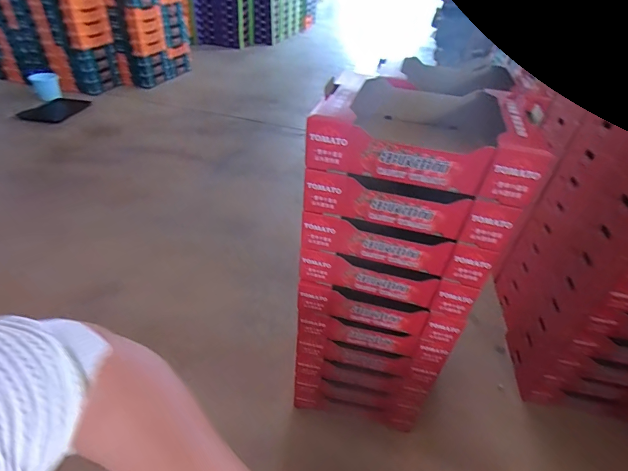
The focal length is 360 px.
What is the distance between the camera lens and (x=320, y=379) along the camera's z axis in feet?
3.772

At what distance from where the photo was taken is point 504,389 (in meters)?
1.346

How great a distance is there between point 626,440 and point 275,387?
45.65 inches

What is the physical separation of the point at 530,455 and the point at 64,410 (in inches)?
60.85

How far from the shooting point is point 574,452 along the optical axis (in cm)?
123.0

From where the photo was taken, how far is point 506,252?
5.329 ft

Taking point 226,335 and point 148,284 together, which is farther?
point 148,284

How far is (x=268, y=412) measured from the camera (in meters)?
1.268

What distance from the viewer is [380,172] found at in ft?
2.190

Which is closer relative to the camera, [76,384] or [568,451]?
[76,384]

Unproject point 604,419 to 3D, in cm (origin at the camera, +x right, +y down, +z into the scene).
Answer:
(96.8, 61.3, 120.9)

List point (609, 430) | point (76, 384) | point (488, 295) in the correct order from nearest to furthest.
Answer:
point (76, 384) → point (609, 430) → point (488, 295)

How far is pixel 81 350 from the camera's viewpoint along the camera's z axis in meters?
0.240

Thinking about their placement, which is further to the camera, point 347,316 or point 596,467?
point 596,467

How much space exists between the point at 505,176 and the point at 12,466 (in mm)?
653

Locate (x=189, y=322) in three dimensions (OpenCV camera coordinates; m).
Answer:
(-0.557, 0.390, 1.621)

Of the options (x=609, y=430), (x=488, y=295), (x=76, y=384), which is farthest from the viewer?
(x=488, y=295)

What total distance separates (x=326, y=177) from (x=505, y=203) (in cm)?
32.1

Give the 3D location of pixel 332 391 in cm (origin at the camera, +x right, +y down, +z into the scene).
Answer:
(5.9, 50.4, 117.2)

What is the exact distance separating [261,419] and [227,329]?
0.451 m

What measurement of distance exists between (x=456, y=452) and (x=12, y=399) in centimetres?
155.0

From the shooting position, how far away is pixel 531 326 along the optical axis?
134.9 centimetres

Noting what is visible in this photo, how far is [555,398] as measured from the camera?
126.2 cm
